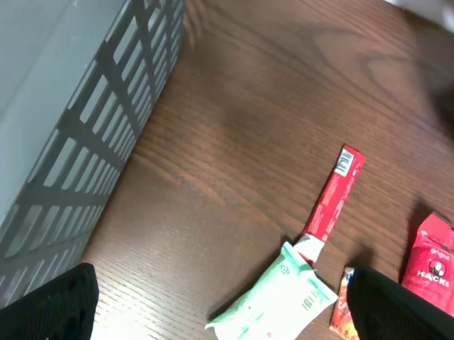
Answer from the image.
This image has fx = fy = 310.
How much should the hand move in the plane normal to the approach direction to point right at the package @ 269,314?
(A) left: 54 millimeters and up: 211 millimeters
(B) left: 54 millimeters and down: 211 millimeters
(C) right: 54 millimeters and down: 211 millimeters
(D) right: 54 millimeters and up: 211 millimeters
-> C
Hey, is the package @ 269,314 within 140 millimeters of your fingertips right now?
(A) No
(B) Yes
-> A
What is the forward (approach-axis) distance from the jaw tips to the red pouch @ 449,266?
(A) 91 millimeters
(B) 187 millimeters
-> B
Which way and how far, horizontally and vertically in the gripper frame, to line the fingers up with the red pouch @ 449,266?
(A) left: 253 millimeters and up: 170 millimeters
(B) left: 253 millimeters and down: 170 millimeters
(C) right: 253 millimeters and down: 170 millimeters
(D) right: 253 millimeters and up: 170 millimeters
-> C
